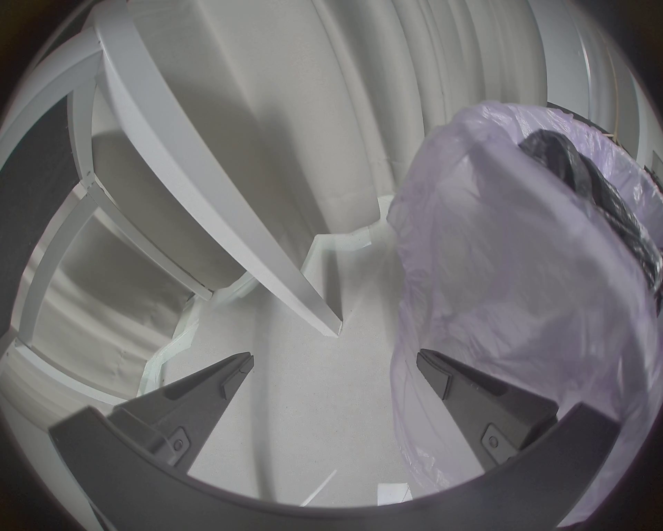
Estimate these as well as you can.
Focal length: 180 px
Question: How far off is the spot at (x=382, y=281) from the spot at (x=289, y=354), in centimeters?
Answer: 19.3

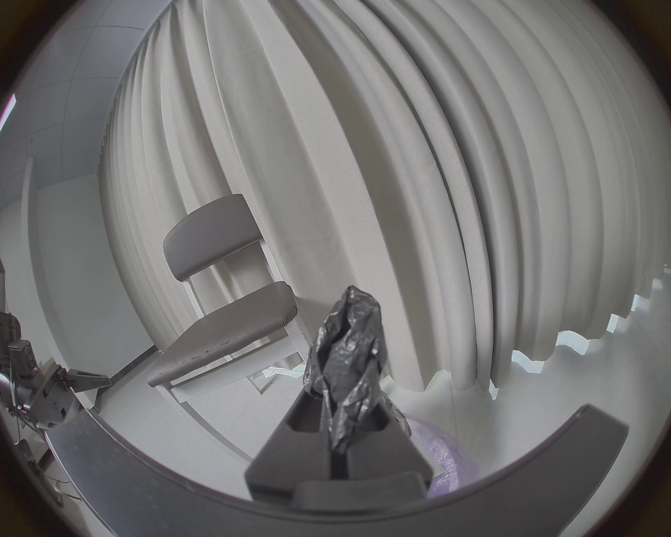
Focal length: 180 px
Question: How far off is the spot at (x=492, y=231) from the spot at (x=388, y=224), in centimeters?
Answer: 18.9

